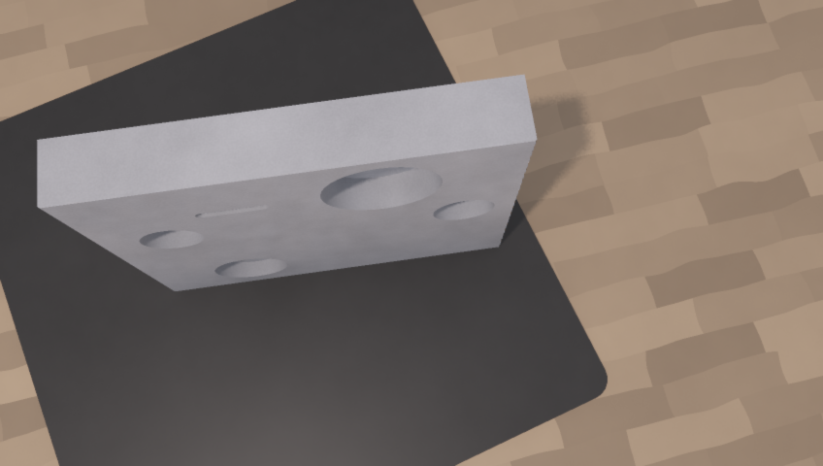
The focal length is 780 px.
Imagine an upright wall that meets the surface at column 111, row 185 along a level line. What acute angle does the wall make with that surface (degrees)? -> Approx. 90 deg.
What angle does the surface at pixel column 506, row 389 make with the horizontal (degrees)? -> Approx. 0 deg.
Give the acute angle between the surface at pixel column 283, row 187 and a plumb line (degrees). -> Approx. 0 deg.
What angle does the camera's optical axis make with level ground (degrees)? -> Approx. 75 deg.
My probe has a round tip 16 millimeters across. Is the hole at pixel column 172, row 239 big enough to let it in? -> Yes.
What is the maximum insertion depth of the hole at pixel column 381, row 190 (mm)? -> Approx. 16 millimeters.
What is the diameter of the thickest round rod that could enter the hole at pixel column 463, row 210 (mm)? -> Approx. 31 millimeters.
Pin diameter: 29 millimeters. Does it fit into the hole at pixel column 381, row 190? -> Yes.
